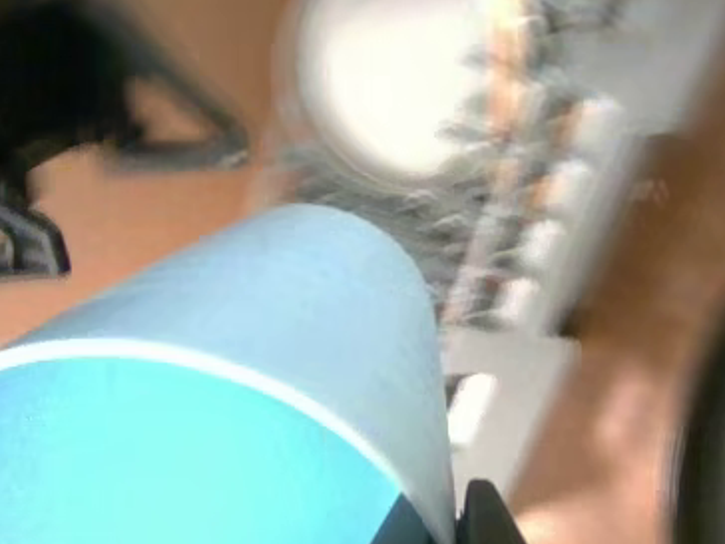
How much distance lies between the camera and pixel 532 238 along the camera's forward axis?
401mm

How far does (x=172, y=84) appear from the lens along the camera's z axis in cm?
23.8

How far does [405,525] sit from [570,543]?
15.59 inches

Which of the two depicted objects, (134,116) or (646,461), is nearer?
(134,116)

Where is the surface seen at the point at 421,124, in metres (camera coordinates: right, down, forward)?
(0.046, -0.114, 0.497)

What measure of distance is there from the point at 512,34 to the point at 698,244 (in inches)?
6.77

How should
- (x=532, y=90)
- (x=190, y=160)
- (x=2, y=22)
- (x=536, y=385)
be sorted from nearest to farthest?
(x=2, y=22), (x=190, y=160), (x=532, y=90), (x=536, y=385)

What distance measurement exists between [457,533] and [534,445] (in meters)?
0.41

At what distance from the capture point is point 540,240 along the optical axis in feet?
1.31

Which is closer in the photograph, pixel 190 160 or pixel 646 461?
pixel 190 160

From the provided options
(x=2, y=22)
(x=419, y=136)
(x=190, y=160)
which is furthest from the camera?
(x=419, y=136)

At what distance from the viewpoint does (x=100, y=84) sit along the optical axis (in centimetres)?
25.5

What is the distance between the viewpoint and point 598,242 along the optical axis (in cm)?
42.4

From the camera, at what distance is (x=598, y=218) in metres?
0.41

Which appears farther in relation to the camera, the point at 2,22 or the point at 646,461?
the point at 646,461

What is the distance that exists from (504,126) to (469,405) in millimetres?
185

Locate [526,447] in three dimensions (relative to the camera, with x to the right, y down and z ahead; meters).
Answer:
(0.121, 0.129, 0.463)

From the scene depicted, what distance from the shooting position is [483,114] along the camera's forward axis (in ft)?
1.63

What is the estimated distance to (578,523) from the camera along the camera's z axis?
1.352ft

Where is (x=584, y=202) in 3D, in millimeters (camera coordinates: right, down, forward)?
(139, -44, 391)

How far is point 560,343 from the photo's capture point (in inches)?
17.04

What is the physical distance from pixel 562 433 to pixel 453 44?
0.30 metres

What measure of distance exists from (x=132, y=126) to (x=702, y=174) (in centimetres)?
31.2
